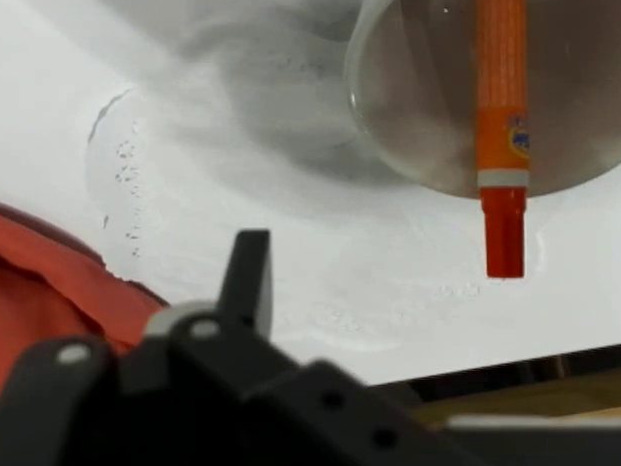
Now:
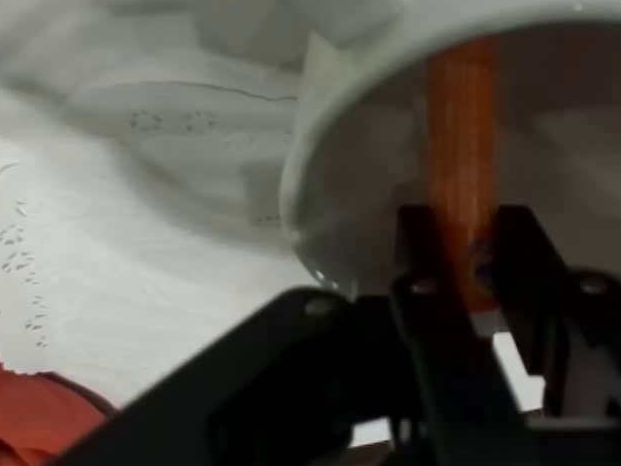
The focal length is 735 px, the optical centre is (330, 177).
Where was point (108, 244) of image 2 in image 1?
[200, 163]
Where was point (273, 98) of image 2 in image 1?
[341, 40]
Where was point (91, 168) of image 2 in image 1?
[194, 95]
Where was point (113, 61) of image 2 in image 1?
[221, 4]
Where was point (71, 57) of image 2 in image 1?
out of view
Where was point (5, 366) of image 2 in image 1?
[107, 269]
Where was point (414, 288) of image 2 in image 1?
on the gripper
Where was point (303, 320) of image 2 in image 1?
on the gripper
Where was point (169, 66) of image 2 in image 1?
[263, 10]
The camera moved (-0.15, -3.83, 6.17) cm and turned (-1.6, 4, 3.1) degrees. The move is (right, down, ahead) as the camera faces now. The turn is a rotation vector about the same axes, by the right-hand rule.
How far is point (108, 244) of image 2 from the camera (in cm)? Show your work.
In image 1: (200, 163)
Lens distortion: small
Without the rotation = (200, 163) rotated by (1.6, -4, -3.1) degrees = (145, 151)
Parallax in y = 151 - 244 = -93 px
Pixels from centre = 151 - 177 = -26 px
Depth = (focal length × move down - pixels from centre × move ahead) / parallax = (735 × (-3.83) - (-26) × 6.17) / (-93) = (-2815.05 - (-160.42)) / (-93) = -2654.63 / (-93) = 28.5 cm
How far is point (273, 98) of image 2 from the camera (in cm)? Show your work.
In image 1: (341, 40)
Lens distortion: small
Without the rotation = (341, 40) rotated by (1.6, -4, -3.1) degrees = (282, 19)
Parallax in y = 19 - 98 = -79 px
Pixels from centre = 19 - 177 = -158 px
Depth = (focal length × move down - pixels from centre × move ahead) / parallax = (735 × (-3.83) - (-158) × 6.17) / (-79) = (-2815.05 - (-974.86)) / (-79) = -1840.19 / (-79) = 23.3 cm
